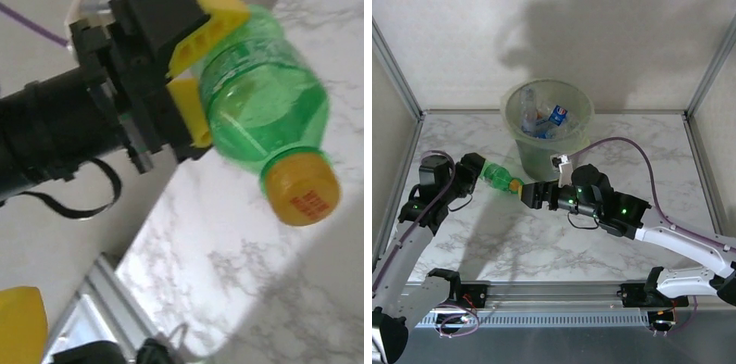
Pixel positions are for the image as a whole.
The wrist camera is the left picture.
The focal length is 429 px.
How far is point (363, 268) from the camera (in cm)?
38.9
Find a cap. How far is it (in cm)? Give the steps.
Location: (302, 188)
Edges: (286, 157), (318, 221)
Apparent span = sqrt((318 - 286)^2 + (221 - 157)^2) = 72 px
True span: about 3.0 cm
Distance from the camera = focal length * true span / apparent span = 429 * 3.0 / 72 = 17.9 cm
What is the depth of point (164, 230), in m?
0.616
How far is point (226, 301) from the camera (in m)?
0.479
